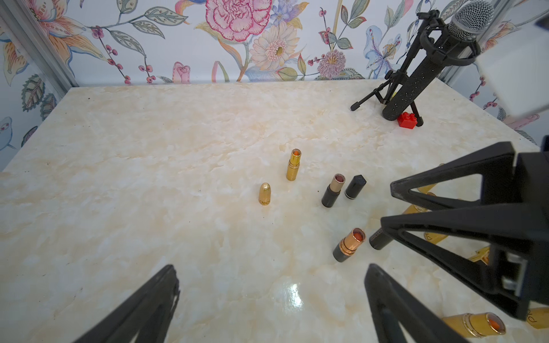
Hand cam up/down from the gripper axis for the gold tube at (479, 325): down
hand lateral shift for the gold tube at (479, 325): right by 20.7 centimetres
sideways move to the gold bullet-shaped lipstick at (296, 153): right by 4.0 centimetres
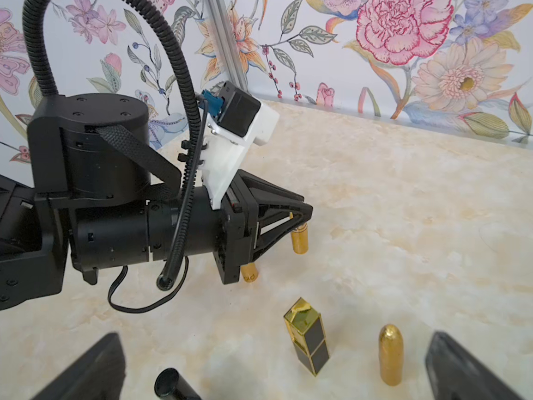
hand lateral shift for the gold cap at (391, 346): right by 8.8 centimetres
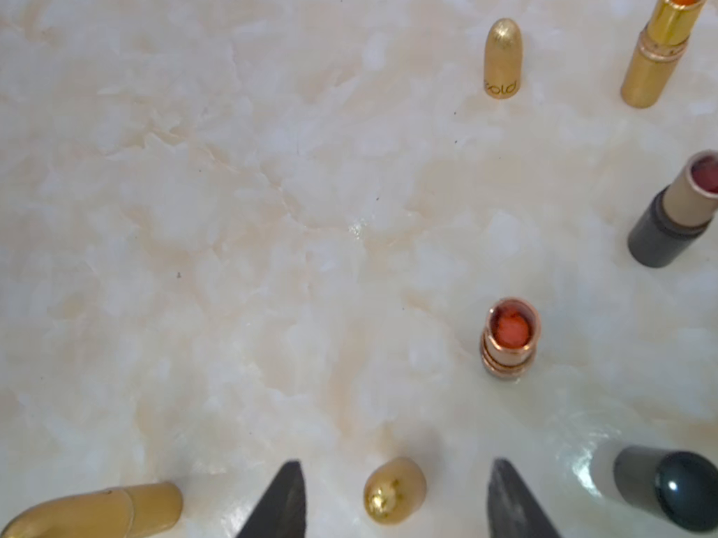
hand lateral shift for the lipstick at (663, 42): right by 11.0 centimetres
